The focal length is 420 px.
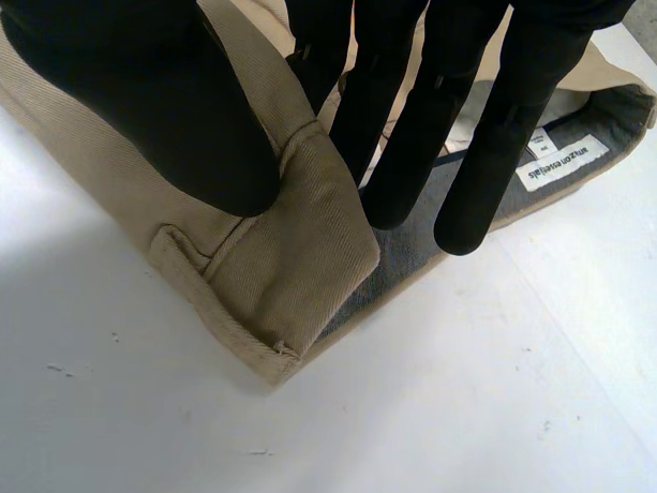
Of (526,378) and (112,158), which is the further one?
(526,378)

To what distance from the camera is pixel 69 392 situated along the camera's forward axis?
0.116 meters

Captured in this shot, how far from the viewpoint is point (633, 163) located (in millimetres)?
370

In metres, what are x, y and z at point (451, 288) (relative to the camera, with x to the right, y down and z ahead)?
(0.057, 0.020, 0.197)

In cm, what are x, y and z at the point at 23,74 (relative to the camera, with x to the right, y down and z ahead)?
(-9.2, -5.2, 12.5)

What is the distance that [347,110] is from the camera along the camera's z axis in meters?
0.135

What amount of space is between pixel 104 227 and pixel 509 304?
184 millimetres

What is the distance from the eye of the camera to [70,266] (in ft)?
0.419

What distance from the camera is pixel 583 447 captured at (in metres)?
0.197

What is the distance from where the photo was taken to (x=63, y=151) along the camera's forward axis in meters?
0.126

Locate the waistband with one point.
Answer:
[298,243]

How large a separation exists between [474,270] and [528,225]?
66mm

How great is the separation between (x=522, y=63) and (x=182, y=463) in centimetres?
14.2

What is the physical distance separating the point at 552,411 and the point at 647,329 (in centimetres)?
12.1

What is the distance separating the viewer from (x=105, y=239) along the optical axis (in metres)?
0.135

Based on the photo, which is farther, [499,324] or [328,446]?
[499,324]

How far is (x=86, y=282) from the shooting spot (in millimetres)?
128

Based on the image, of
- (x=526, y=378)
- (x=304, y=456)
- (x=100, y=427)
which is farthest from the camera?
(x=526, y=378)
